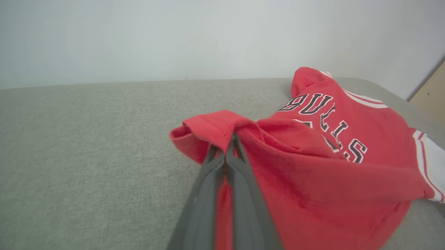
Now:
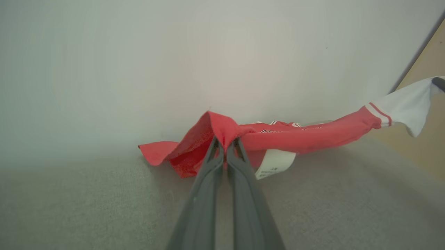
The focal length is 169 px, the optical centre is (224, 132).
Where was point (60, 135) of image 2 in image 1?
[109, 59]
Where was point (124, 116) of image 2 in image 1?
[156, 45]
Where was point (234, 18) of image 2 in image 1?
out of view
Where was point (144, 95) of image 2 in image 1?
[172, 26]
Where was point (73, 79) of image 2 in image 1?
[118, 8]
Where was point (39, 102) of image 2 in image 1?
[94, 27]
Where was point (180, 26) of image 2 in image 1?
out of view
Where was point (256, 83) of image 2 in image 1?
[277, 19]
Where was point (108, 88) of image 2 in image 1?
[143, 17]
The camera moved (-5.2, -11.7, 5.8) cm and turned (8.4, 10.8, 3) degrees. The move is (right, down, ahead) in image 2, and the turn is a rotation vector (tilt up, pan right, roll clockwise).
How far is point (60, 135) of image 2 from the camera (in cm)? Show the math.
Match in image 1: (109, 59)
Lens distortion: too large to triangulate
Estimated depth ≈ 31.5 cm
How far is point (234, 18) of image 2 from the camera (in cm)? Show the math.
Match in image 1: out of view, so can't triangulate
Estimated depth ≈ 35.7 cm
